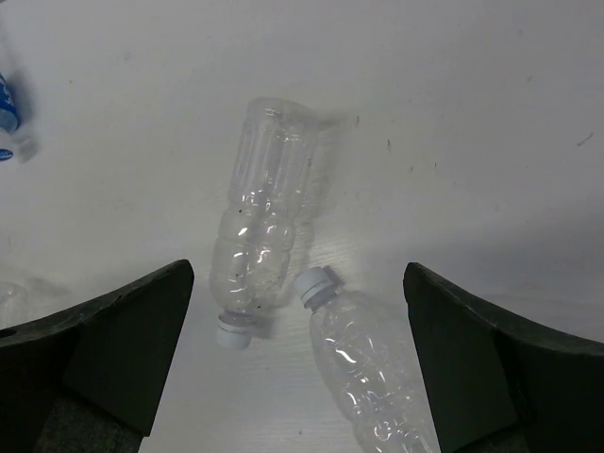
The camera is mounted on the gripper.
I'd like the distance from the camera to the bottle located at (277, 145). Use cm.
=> 31.7 cm
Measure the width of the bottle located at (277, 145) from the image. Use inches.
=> 2.5 in
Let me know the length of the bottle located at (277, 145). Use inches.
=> 8.8 in
